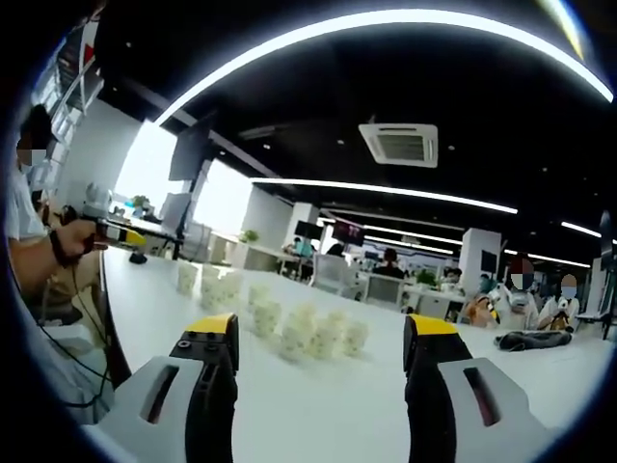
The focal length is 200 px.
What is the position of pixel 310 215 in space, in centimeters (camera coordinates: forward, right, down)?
(668.6, -25.6, -29.8)

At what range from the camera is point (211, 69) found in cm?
193.0

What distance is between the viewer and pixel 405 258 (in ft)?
19.222

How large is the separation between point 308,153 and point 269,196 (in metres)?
3.087

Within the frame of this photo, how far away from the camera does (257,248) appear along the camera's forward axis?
4129 mm

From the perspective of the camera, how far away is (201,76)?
6.725ft

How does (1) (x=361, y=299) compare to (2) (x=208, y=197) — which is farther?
(2) (x=208, y=197)

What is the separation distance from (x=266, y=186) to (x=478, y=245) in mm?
6636

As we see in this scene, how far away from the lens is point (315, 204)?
22.654 ft

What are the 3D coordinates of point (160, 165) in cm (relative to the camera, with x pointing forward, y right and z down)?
(354.8, -368.9, -138.0)

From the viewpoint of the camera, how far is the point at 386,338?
59.3cm

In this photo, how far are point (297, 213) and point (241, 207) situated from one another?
1.925 metres

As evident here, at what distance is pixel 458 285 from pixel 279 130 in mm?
4546

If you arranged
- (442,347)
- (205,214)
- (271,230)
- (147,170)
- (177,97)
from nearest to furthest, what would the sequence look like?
(442,347) < (177,97) < (147,170) < (205,214) < (271,230)

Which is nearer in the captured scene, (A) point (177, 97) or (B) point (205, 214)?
(A) point (177, 97)

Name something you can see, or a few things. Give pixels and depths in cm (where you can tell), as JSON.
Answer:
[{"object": "table", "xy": [318, 410]}, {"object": "cups", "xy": [318, 338], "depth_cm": 39.0}]

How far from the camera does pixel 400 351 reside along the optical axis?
0.483m

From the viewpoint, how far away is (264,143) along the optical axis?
4001 mm
